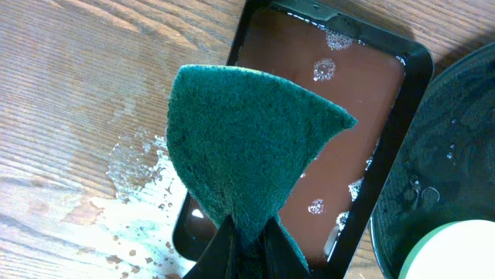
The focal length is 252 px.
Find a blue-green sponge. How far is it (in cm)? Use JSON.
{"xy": [247, 155], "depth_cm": 8.7}
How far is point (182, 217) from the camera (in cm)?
26.9
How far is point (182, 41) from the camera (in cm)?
25.6
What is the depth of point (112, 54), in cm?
25.4
